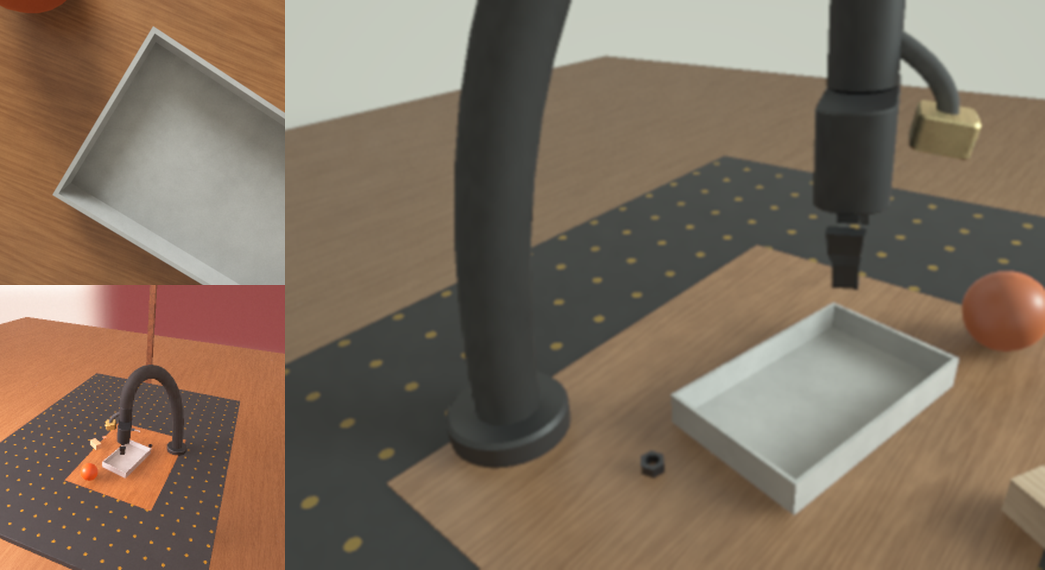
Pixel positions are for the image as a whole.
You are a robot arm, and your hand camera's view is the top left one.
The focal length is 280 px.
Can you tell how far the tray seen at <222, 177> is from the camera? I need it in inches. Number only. 7
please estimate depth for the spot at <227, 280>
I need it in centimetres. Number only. 20
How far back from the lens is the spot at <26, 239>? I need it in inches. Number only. 8
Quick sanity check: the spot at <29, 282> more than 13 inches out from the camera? No
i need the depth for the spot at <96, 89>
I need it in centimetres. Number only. 19
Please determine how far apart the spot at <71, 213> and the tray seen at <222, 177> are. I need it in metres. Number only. 0.11
